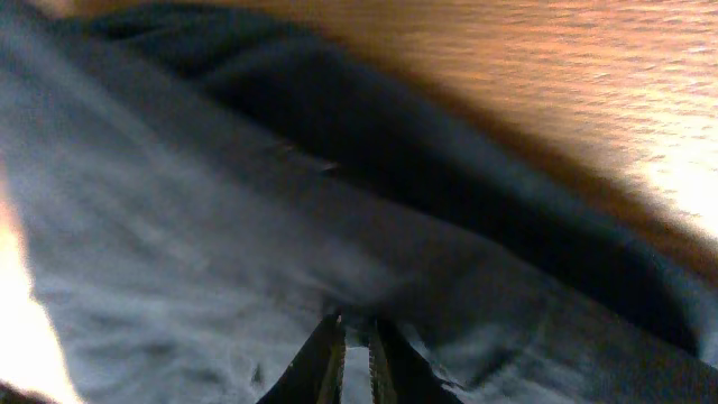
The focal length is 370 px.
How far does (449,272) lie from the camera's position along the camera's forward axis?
10.8 centimetres

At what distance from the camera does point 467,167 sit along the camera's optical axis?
106 millimetres

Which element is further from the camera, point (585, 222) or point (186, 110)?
point (186, 110)

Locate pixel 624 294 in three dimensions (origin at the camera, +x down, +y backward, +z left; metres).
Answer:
(0.027, -0.103, -0.077)

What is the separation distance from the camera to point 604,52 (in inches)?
3.36

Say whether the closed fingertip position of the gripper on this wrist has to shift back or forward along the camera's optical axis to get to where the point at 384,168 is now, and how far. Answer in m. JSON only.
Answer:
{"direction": "forward", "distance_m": 0.019}

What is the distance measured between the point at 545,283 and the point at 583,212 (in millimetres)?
23

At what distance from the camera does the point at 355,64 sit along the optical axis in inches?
4.18

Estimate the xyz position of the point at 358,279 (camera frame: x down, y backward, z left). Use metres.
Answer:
(0.025, -0.114, -0.001)

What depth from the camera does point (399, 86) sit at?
0.344ft

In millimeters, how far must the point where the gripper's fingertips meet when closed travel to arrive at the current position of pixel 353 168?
50

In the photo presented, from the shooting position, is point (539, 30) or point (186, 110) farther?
point (186, 110)

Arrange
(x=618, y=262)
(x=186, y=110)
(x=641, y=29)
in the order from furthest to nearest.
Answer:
(x=186, y=110)
(x=618, y=262)
(x=641, y=29)

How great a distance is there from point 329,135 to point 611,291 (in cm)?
9.6

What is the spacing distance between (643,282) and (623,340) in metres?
0.018

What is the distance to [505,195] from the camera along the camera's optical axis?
0.346ft

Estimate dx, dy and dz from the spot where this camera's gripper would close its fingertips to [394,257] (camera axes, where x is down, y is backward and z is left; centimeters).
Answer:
(-1.8, -1.6, -1.2)

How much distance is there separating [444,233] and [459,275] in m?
0.013

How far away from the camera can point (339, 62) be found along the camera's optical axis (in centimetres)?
10.7

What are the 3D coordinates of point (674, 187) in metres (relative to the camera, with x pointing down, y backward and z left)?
(-0.003, -0.092, -0.082)

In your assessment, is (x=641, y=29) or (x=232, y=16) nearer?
(x=641, y=29)

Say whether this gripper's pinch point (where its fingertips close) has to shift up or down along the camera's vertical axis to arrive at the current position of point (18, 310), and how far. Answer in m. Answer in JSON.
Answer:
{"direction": "down", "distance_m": 0.054}

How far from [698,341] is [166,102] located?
17.7 cm

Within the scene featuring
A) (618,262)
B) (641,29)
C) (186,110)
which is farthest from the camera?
(186,110)

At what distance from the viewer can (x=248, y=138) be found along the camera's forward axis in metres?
0.119

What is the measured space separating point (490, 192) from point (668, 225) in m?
0.046

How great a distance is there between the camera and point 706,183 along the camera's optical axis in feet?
0.294
